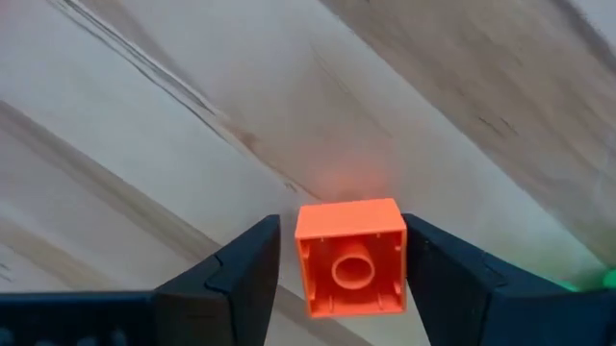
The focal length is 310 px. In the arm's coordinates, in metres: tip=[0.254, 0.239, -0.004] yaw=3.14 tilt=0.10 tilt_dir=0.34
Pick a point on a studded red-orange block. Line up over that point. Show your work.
Studded red-orange block: at (351, 232)
Where the gripper would land: (344, 226)
Offset right in the picture ~ 0.001 m
Offset up in the picture ~ 0.011 m
Picture right, in the arm's axes = (cos(yaw), sin(yaw)) = (cos(3.14), sin(3.14)) = (-1.000, 0.002)
Picture up, in the arm's axes = (-sin(yaw), cos(yaw)) = (-0.002, -1.000)
Move = offset right * picture right + offset up * picture up = 0.001 * (-1.000, 0.002) + 0.011 * (-0.002, -1.000) = (-0.001, -0.011) m
New position = tip + move = (0.254, 0.239) + (-0.001, -0.011) = (0.253, 0.228) m
Distance to move = sqrt((-0.001)**2 + (-0.011)**2) = 0.011 m
Lined up to begin with (within 0.02 m)? 0.011 < 0.02, so yes
